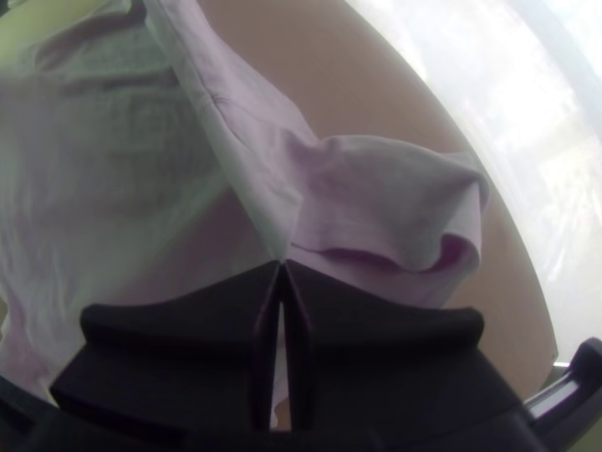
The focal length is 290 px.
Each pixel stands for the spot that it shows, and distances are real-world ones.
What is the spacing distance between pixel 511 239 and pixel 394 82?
0.281 metres

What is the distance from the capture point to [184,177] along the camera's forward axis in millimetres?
253

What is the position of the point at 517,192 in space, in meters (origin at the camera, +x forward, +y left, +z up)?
(0.359, -0.346, 0.041)

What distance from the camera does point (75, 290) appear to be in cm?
21.0

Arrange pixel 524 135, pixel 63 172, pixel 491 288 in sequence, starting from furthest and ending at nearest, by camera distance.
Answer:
1. pixel 524 135
2. pixel 491 288
3. pixel 63 172

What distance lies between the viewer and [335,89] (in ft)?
1.042

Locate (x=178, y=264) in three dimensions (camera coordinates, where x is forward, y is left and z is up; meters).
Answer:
(0.234, 0.106, -0.035)

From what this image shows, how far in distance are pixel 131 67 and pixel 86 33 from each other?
13.9 cm

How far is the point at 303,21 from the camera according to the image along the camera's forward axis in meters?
0.334

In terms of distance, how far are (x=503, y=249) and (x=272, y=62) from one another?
1.301 feet

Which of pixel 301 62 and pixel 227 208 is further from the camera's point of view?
pixel 301 62

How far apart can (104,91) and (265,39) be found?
21.6cm

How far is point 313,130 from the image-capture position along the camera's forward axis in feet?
0.984

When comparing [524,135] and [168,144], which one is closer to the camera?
[168,144]

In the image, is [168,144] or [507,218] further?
[507,218]

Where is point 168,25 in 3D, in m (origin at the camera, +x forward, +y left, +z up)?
(0.151, 0.094, 0.140)

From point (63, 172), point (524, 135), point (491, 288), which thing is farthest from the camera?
point (524, 135)

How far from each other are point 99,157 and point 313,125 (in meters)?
0.236

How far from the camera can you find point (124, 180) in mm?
241

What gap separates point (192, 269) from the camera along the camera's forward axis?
0.777ft

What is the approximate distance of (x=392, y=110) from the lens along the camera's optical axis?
1.080 ft

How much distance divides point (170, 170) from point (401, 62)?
1.141ft

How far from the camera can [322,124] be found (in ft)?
0.997
